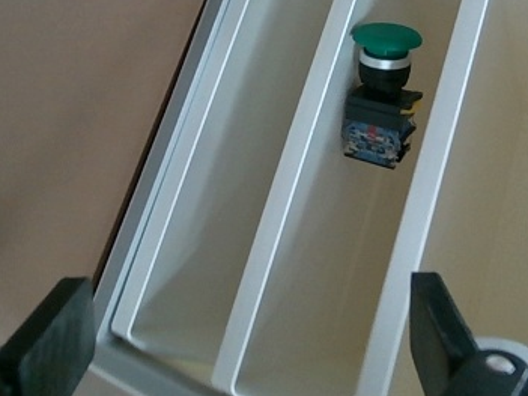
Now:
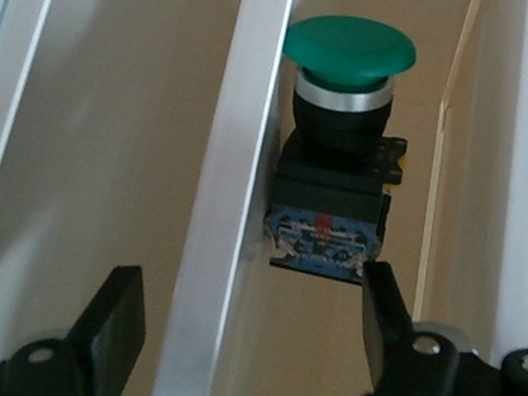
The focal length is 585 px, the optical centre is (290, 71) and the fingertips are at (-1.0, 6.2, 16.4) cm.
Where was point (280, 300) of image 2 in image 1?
[350, 172]
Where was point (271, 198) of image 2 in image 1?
[345, 116]
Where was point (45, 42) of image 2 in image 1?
[242, 28]
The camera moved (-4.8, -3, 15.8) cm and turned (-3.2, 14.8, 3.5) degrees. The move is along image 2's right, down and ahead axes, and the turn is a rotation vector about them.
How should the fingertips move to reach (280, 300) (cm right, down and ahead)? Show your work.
Match in image 1: (350, 172)
Lens distortion: small
Without the rotation = (350, 172) rotated by (3.2, -14.8, -3.5) degrees = (203, 140)
Parallax in y = 140 - 300 = -160 px
Pixels from centre = 140 - 71 = 69 px
Depth = (focal length * move down - pixels from centre * move ahead) / parallax = (585 * (-3) - 69 * 15.8) / (-160) = (-1755 - 1090.2) / (-160) = -2845.2 / (-160) = 17.8 cm
Right of the camera = (x - centre x) * depth / focal length = (280 - 290) * 17.8 / 585 = -0.3 cm
Down from the camera = (y - centre y) * depth / focal length = (300 - 71) * 17.8 / 585 = 7.0 cm
From the fingertips = (right, down, depth) - fingertips = (-0.3, 7.0, 17.8) - (-1.0, 6.2, 16.4) = (0.7, 0.8, 1.4) cm
If I closed now, would that point be between the fingertips? maybe
